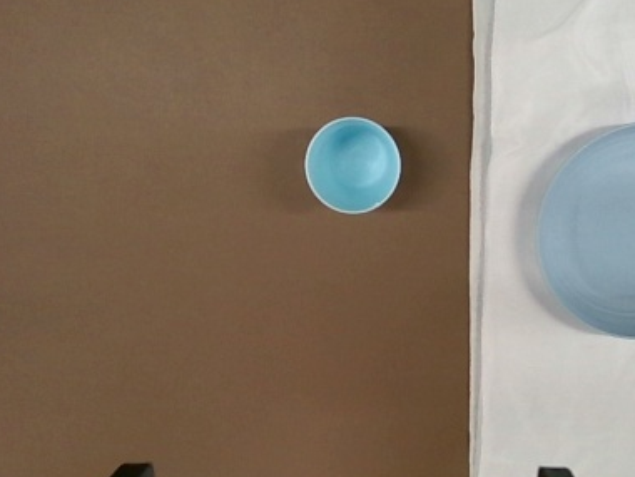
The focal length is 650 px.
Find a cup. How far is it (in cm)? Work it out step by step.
Pixel: (351, 163)
Endpoints: (353, 117), (353, 215)
Size in pixels = 215 - 117 = 98 px
Physical size ≈ 8.3 cm
Distance from the camera = focal length · physical size / size in pixels = 650 · 8.3 / 98 = 55.1 cm
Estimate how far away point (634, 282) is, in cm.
60.7
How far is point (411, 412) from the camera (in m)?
0.641
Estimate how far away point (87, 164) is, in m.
0.600
